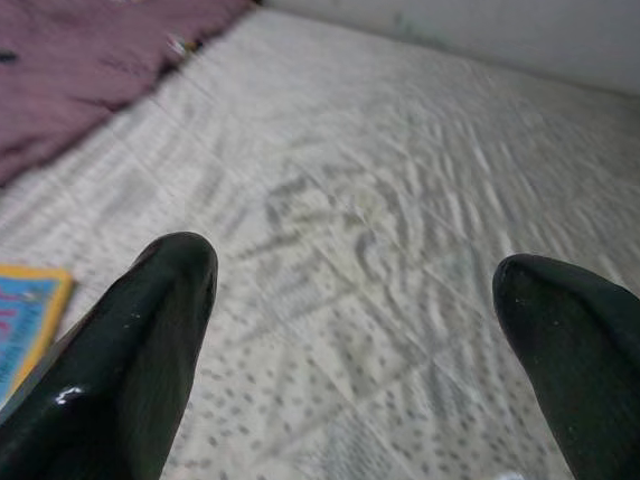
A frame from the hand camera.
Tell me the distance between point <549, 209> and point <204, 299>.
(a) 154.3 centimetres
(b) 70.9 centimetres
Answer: b
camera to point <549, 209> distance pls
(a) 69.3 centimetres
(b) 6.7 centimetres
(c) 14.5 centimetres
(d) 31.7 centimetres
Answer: a
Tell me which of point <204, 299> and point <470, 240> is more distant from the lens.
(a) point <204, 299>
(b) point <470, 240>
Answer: b
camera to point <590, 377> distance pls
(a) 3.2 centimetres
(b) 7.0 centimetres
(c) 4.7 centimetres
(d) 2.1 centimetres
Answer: b
